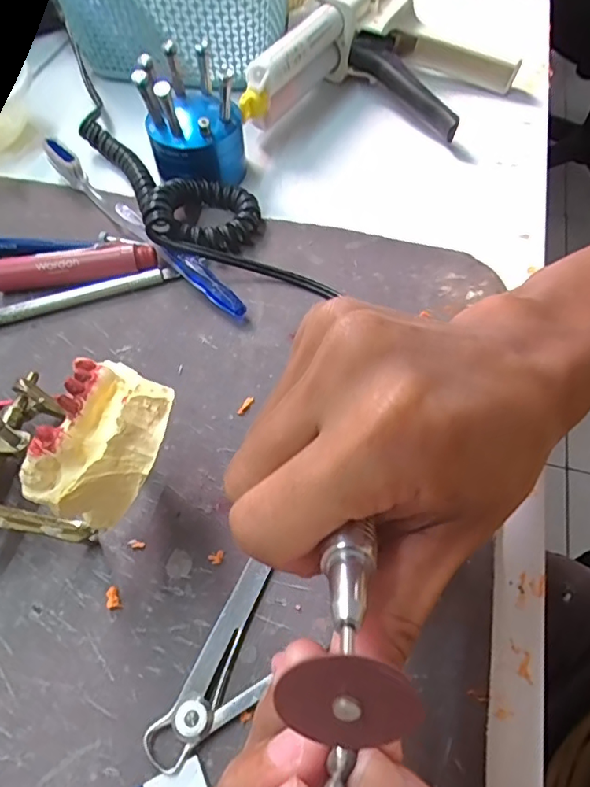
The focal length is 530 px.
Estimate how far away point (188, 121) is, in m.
0.30
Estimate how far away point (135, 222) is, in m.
0.30
